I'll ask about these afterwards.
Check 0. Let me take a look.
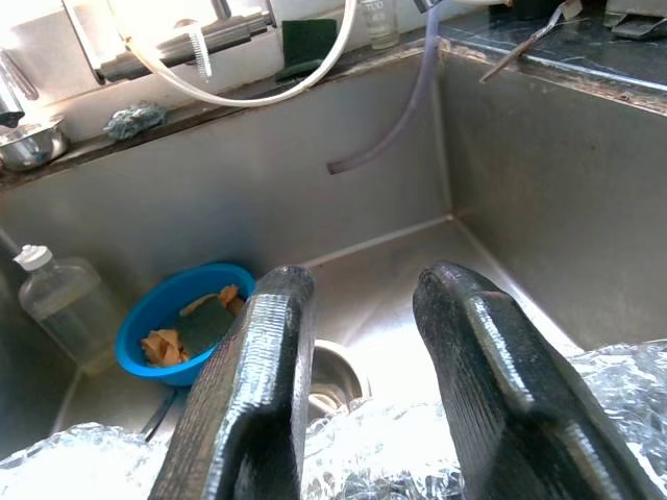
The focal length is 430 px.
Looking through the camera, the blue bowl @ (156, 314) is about 487 millimetres away.
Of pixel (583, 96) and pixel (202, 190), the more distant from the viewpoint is pixel (202, 190).
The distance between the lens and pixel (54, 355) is 455 millimetres.
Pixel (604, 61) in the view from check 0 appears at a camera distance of 249 millimetres.
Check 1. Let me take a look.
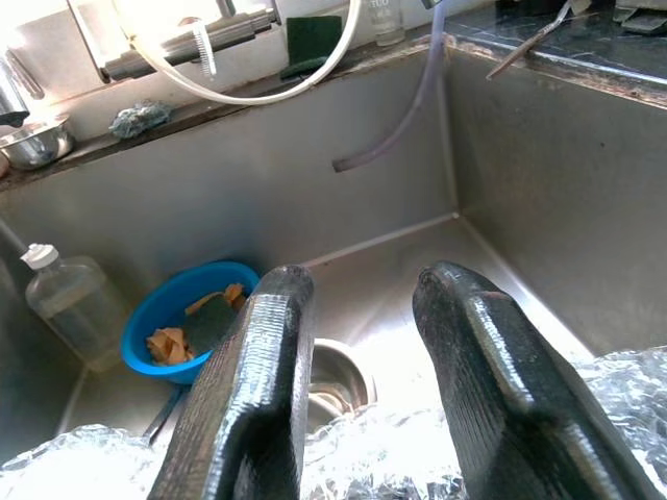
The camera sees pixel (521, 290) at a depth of 415 millimetres.
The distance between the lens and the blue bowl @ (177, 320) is 493 millimetres.
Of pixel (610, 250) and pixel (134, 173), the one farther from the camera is pixel (134, 173).
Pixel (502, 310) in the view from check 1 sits 69 millimetres from the camera.
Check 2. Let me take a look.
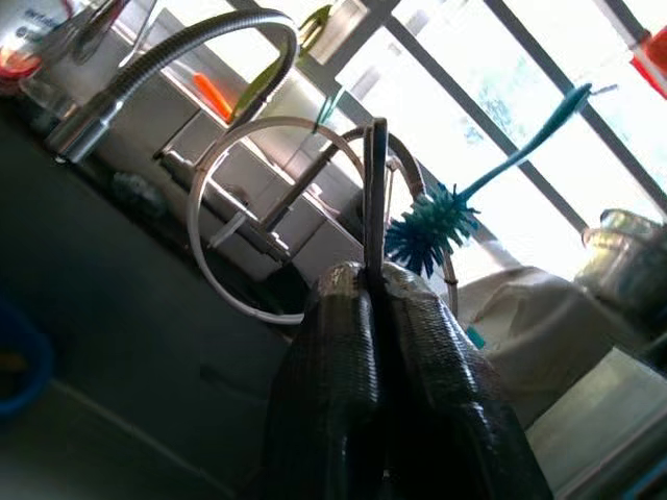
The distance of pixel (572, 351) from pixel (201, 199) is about 418 millimetres.
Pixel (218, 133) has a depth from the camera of 466 millimetres.
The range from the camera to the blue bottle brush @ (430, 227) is 341 millimetres.
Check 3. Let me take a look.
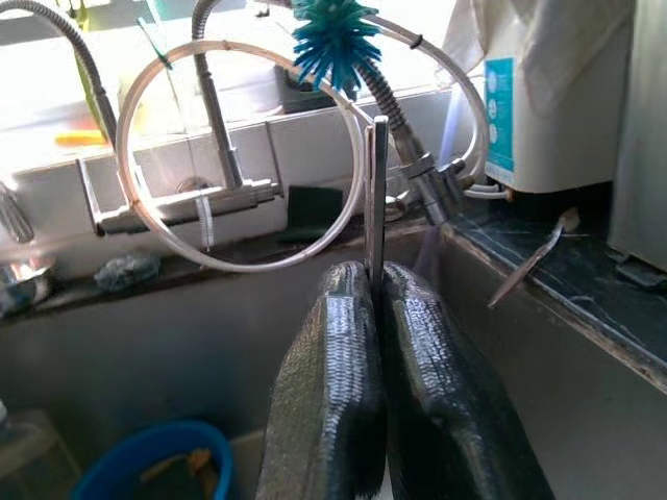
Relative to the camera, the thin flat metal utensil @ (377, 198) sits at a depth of 85 millimetres.
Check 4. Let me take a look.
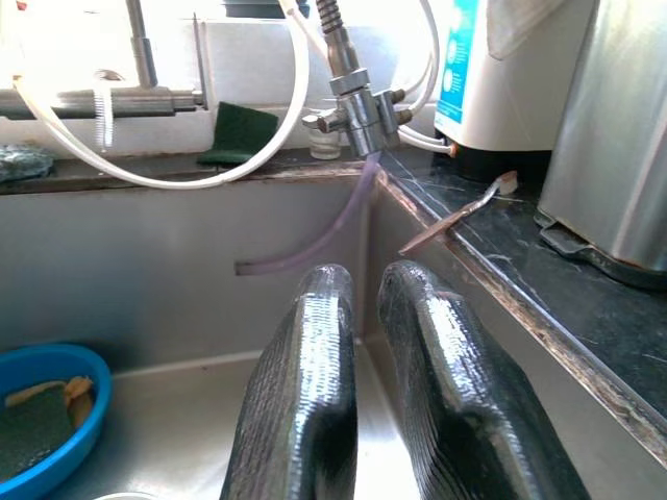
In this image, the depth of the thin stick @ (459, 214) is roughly 288 millimetres.
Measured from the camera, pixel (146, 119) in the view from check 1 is 420 millimetres away.
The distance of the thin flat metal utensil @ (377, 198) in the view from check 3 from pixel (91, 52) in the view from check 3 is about 386 millimetres.
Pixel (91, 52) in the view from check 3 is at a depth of 357 millimetres.
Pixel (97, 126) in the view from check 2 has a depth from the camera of 257 millimetres.
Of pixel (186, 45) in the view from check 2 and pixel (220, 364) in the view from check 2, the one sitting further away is pixel (220, 364) in the view from check 2.
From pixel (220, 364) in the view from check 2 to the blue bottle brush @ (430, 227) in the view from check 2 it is 301 millimetres.
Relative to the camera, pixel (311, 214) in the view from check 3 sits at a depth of 462 millimetres.
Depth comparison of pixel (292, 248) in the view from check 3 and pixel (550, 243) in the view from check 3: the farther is pixel (292, 248) in the view from check 3.
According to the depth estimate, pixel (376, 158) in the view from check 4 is 403 millimetres from the camera.
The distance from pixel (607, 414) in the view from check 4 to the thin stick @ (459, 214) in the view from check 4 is 156 millimetres.
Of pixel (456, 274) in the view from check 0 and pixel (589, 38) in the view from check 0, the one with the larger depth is pixel (589, 38) in the view from check 0.
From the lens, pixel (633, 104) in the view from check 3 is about 260 millimetres away.
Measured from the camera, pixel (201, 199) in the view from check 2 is 453 millimetres away.
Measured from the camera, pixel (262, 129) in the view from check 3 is 410 millimetres away.
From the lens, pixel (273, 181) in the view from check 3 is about 421 millimetres away.
